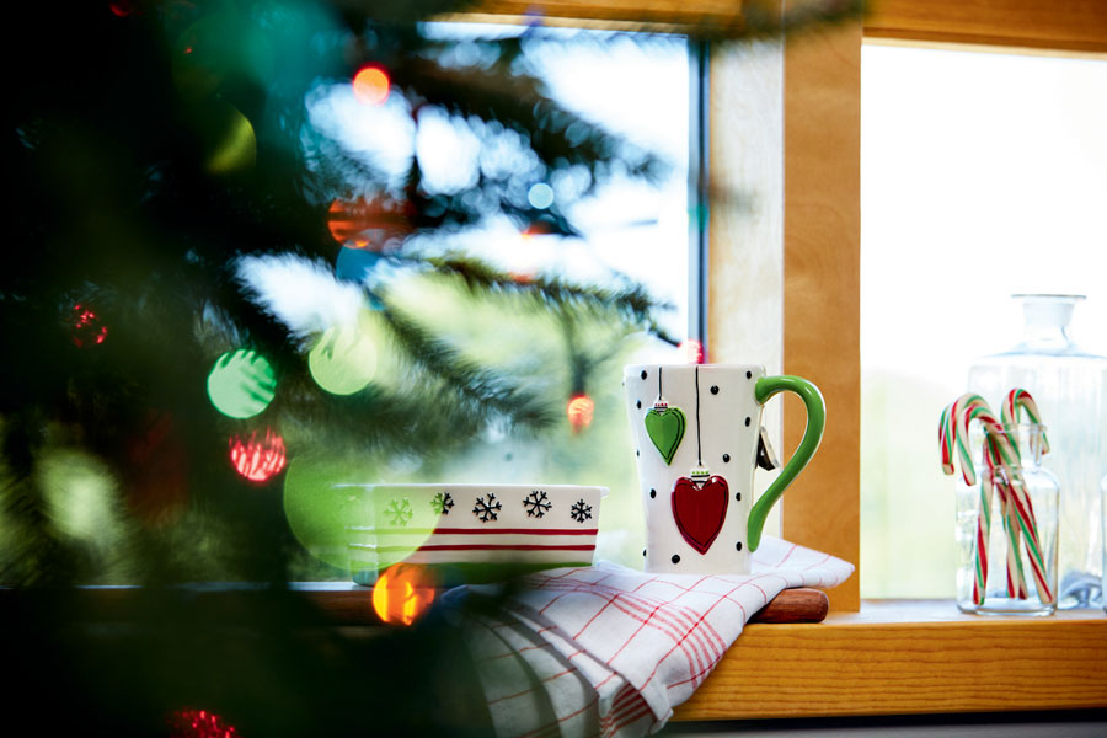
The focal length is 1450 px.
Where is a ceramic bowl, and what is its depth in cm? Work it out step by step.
Position in the image: (469, 527)
Edges: (346, 529), (597, 527)
Span in the image = sqrt((597 - 346)^2 + (529 - 527)^2) = 251 px
Actual span: about 15.6 cm
Depth = focal length * actual span / span in the image = 1450 * 15.6 / 251 = 90.1 cm
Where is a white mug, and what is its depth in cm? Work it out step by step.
Position in the image: (709, 460)
Edges: (694, 571), (718, 364)
Span in the image = sqrt((718 - 694)^2 + (571 - 364)^2) = 208 px
Actual span: about 13.8 cm
Depth = focal length * actual span / span in the image = 1450 * 13.8 / 208 = 96.2 cm
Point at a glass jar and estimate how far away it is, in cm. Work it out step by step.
Position in the image: (1004, 527)
Edges: (1004, 613), (1014, 426)
Span in the image = sqrt((1014 - 1004)^2 + (613 - 426)^2) = 187 px
Actual span: about 13.5 cm
Depth = focal length * actual span / span in the image = 1450 * 13.5 / 187 = 104.7 cm
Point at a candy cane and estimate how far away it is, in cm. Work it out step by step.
Position in the image: (1007, 492)
Edges: (966, 394), (1025, 595)
Span in the image = sqrt((1025 - 966)^2 + (595 - 394)^2) = 209 px
Actual span: about 15.1 cm
Depth = focal length * actual span / span in the image = 1450 * 15.1 / 209 = 104.8 cm
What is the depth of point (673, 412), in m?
0.951
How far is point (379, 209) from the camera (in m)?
0.601
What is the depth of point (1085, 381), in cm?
113.2
